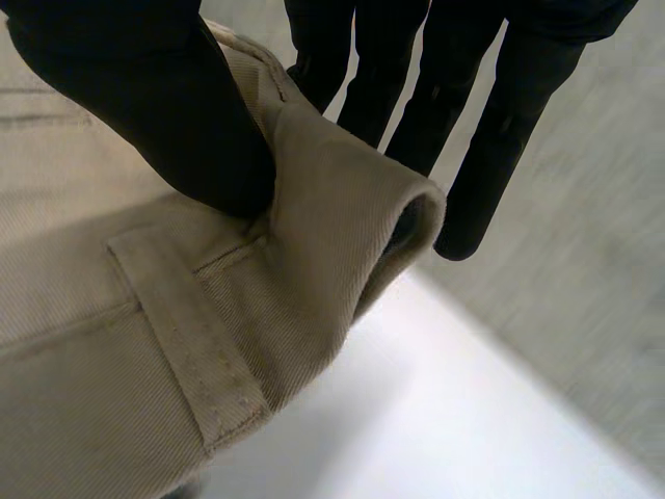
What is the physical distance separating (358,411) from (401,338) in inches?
3.98

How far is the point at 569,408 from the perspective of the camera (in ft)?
1.445

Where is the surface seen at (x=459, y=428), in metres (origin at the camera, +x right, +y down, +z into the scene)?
(0.130, 0.182, 0.405)

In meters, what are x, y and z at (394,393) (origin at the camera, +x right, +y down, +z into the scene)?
(0.066, 0.149, 0.414)

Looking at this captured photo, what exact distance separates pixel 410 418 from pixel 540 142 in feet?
1.041

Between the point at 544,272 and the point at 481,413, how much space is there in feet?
0.539

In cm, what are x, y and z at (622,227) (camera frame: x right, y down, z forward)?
(29.2, -1.9, 40.3)

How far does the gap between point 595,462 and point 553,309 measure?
15.9cm

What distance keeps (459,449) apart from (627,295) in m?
0.226

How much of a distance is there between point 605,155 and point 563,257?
0.109m

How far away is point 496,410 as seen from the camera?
0.429 meters

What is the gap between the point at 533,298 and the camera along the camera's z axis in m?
0.450

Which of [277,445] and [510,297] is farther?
[510,297]

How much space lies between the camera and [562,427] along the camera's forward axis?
1.426 feet

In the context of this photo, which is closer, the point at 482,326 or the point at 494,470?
the point at 494,470

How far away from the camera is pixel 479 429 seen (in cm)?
41.0

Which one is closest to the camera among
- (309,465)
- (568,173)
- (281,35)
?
(309,465)

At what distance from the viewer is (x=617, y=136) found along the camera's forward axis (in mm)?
401

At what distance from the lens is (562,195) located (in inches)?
16.86

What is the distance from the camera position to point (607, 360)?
1.372 feet

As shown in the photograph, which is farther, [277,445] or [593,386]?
[593,386]

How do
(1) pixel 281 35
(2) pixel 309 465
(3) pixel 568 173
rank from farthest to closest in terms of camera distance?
(1) pixel 281 35, (3) pixel 568 173, (2) pixel 309 465

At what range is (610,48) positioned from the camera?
398 millimetres
